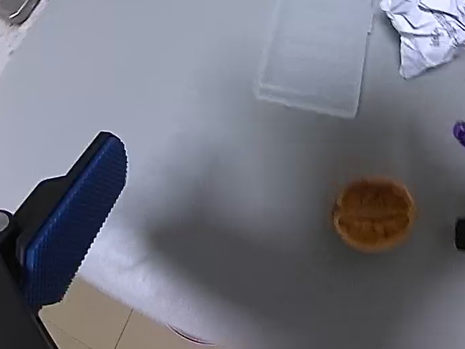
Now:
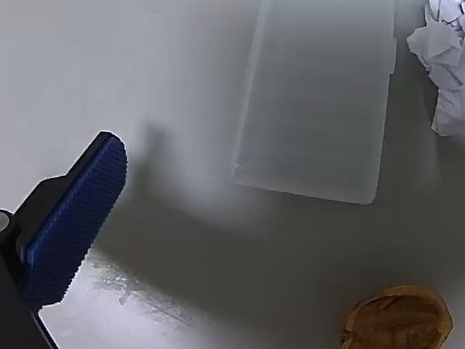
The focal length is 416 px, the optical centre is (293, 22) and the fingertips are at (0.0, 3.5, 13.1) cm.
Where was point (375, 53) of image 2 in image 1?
[358, 18]
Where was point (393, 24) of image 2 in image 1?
out of view
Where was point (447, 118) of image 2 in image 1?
[408, 60]
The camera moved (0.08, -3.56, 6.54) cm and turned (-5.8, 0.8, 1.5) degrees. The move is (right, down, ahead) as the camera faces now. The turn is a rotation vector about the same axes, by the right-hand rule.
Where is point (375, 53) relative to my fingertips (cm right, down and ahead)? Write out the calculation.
In image 1: (358, 18)
Lens distortion: small
With the camera's turn undone = (358, 18) rotated by (5.8, -0.8, -1.5) degrees = (352, -26)
Shift in y = -26 - 53 = -79 px
Pixels from centre = -26 - 22 = -48 px
Depth = (focal length × move down - pixels from centre × move ahead) / shift = (416 × (-3.56) - (-48) × 6.54) / (-79) = (-1480.96 - (-313.92)) / (-79) = -1167.04 / (-79) = 14.8 cm
Right of the camera = (x - centre x) × depth / focal length = (375 - 293) × 14.8 / 416 = 2.9 cm
Down from the camera = (y - centre y) × depth / focal length = (53 - 22) × 14.8 / 416 = 1.1 cm
From the fingertips = (right, down, depth) - fingertips = (2.9, 1.1, 14.8) - (0.0, 3.5, 13.1) = (2.9, -2.4, 1.7) cm
Between the fingers? no
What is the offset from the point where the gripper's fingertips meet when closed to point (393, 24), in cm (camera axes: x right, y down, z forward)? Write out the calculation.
In image 1: out of view, so can't triangulate
Depth ≈ 16.1 cm
Right of the camera = (x - centre x) × depth / focal length = (393 - 293) × 16.1 / 416 = 3.9 cm
Down from the camera = (y - centre y) × depth / focal length = (24 - 22) × 16.1 / 416 = 0.1 cm
From the fingertips = (right, down, depth) - fingertips = (3.9, 0.1, 16.1) - (0.0, 3.5, 13.1) = (3.9, -3.4, 3.0) cm
Between the fingers? no
